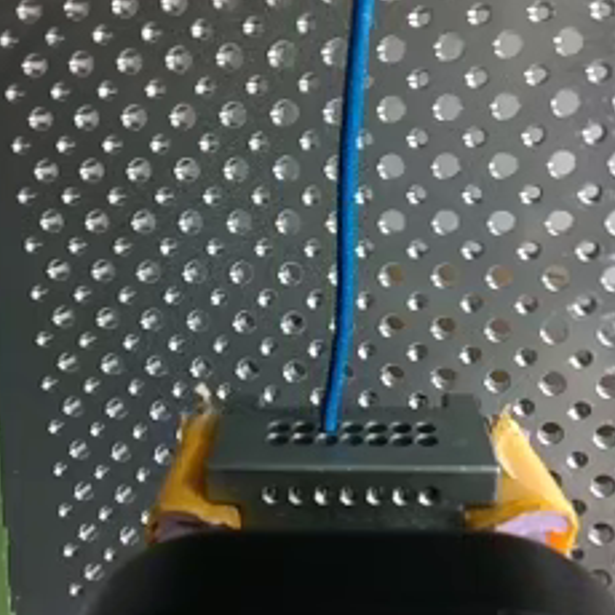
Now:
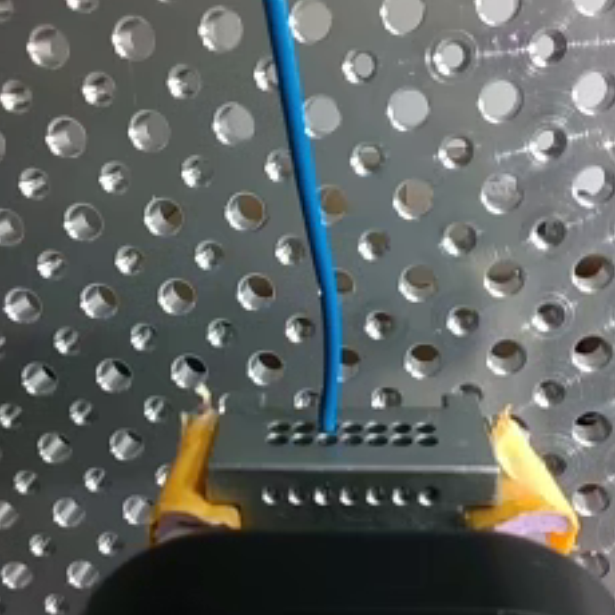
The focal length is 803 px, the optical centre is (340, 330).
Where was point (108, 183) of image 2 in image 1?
[362, 352]
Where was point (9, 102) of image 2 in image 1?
[310, 301]
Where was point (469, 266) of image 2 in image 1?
[584, 426]
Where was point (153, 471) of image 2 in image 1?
hidden
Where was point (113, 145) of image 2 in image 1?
[369, 332]
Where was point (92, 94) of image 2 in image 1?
[361, 302]
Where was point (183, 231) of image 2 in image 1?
[404, 385]
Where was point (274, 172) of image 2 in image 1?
[466, 357]
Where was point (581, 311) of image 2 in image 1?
out of view
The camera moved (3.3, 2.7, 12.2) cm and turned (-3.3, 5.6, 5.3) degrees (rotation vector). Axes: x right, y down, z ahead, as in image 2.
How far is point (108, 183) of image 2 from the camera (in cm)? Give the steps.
In image 1: (362, 352)
Lens distortion: small
With the camera's turn undone = (362, 352) rotated by (3.3, -5.6, -5.3) degrees = (283, 307)
Parallax in x = 283 − 108 = 175 px
Pixels from centre = 283 − 340 = -57 px
Depth = (focal length × move right − pixels from centre × move ahead) ÷ parallax = (803 × 3.3 − (-57) × 12.2) ÷ 175 = (2649.9 − (-695.4)) ÷ 175 = 3345.3 ÷ 175 = 19.1 cm
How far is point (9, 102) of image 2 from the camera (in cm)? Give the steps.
In image 1: (310, 301)
Lens distortion: small
With the camera's turn undone = (310, 301) rotated by (3.3, -5.6, -5.3) degrees = (226, 261)
Parallax in x = 226 − 9 = 217 px
Pixels from centre = 226 − 340 = -114 px
Depth = (focal length × move right − pixels from centre × move ahead) ÷ parallax = (803 × 3.3 − (-114) × 12.2) ÷ 217 = (2649.9 − (-1390.8)) ÷ 217 = 4040.7 ÷ 217 = 18.6 cm
